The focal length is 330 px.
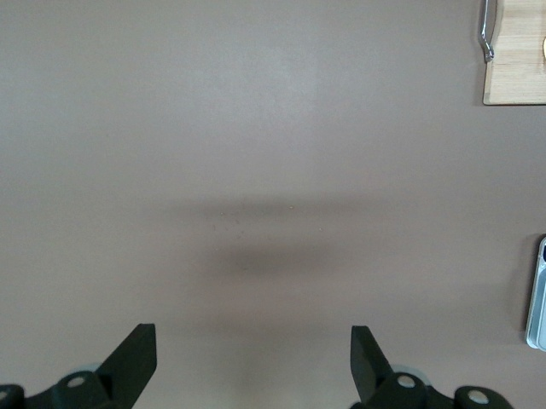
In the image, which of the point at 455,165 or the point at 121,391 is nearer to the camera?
the point at 121,391

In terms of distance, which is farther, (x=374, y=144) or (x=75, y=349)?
(x=75, y=349)

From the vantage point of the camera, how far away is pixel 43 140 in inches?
19.76

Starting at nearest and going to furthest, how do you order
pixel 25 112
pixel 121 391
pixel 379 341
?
pixel 121 391
pixel 25 112
pixel 379 341

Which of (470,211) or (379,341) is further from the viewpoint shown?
(379,341)

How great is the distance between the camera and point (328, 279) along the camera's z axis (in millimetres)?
554

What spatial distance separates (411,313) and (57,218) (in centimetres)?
61.1

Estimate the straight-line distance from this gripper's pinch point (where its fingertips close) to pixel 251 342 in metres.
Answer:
0.452

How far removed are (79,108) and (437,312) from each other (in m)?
0.666

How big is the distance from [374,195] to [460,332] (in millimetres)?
297

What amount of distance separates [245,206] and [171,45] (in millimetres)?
259

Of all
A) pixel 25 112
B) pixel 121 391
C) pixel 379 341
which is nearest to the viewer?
pixel 121 391

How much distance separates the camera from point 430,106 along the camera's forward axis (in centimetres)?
49.4

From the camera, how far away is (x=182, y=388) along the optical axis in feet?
1.971

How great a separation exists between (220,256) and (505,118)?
0.492 meters

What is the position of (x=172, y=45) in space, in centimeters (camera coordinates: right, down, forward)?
(-14.8, -23.5, 47.3)

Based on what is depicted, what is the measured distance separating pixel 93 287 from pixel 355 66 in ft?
1.806

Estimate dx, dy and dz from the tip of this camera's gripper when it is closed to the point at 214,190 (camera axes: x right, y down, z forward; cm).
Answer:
(-8.6, -9.0, 35.6)

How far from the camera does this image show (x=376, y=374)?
0.374 feet

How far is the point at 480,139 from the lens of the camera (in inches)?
19.86

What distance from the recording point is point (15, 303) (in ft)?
1.844

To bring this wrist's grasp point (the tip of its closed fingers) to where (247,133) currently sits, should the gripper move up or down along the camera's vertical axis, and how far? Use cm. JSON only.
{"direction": "up", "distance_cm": 17.6}

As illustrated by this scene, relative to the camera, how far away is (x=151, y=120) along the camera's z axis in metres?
0.496

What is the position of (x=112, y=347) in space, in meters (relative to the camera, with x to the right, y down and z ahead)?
(-0.289, 0.246, 0.581)

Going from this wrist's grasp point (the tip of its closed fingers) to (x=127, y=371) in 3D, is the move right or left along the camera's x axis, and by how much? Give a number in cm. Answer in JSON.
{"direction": "left", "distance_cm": 4.5}

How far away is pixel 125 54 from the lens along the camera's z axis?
476 millimetres

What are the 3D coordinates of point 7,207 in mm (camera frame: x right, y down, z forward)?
(-430, -1, 525)
